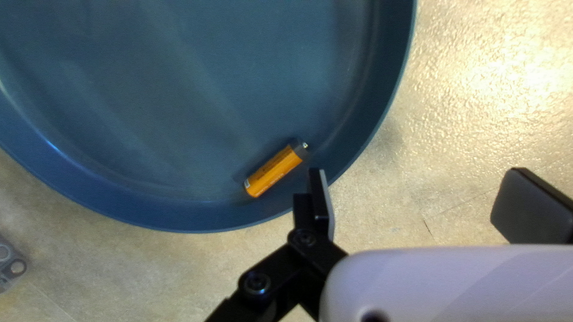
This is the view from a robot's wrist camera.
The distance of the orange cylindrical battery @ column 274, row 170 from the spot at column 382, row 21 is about 10.3 cm.
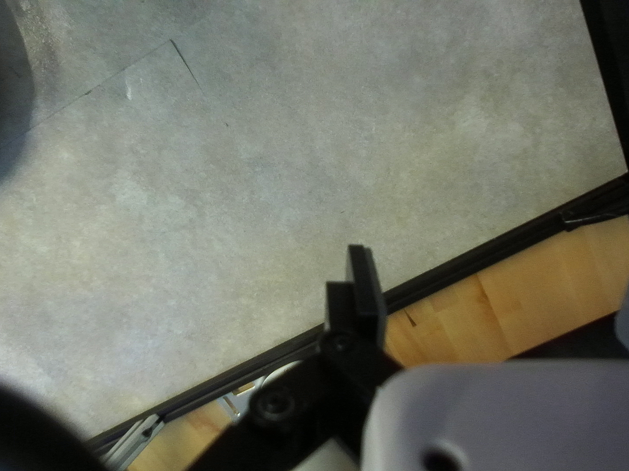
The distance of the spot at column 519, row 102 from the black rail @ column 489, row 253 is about 14.2 cm.
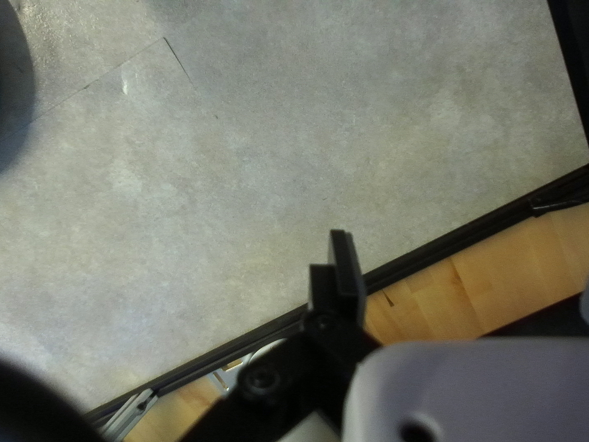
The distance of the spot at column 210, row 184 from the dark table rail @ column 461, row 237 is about 26.3 cm.
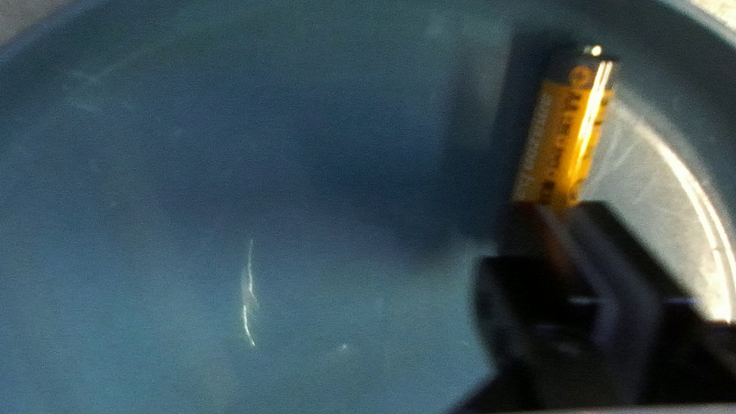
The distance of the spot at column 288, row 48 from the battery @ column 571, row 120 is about 6.0 cm.
